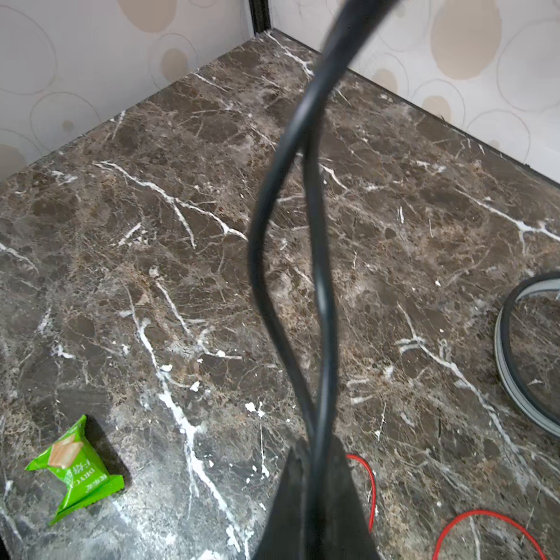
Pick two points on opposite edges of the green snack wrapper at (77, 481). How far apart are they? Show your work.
True size ≈ 6.1 cm
Endpoints: (57, 441), (89, 505)
Size in the image = sqrt((89 - 57)^2 + (505 - 441)^2) = 72 px
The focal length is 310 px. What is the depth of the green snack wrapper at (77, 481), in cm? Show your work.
Depth = focal length * true size / size in the image = 310 * 6.1 / 72 = 26.3 cm
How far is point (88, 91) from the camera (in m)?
0.540
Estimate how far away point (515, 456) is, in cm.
29.8
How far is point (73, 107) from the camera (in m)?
0.537
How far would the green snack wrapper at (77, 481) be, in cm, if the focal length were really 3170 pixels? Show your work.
Depth = focal length * true size / size in the image = 3170 * 6.1 / 72 = 268.6 cm
